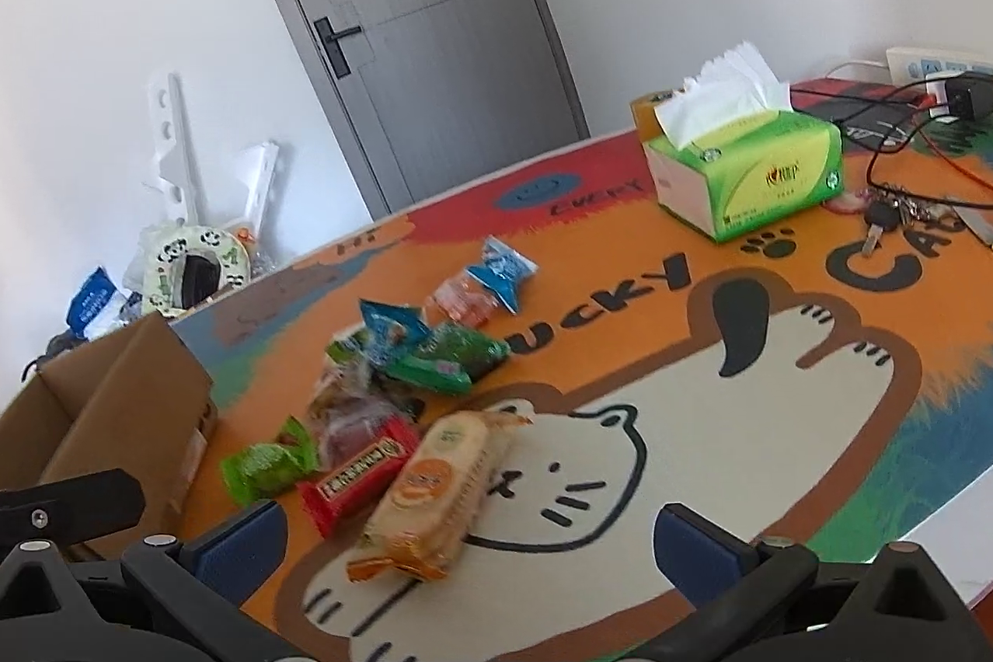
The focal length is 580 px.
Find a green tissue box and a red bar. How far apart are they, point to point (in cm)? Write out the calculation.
Green tissue box: at (747, 166), depth ≈ 33.0 cm
Red bar: at (360, 475), depth ≈ 27.5 cm
Difference in the image plane ≈ 29.6 cm
Depth difference = 33.0 − 27.5 = 5.5 cm
Total distance = √(difference in the image plane² + depth difference²) = √(29.6² + 5.5²) = 30.1 cm
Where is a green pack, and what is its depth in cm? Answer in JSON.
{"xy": [269, 461], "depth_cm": 30.1}
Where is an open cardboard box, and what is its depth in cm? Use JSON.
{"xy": [102, 399], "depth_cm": 28.2}
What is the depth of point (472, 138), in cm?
190.1
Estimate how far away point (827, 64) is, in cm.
66.8
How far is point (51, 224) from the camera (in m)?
1.727
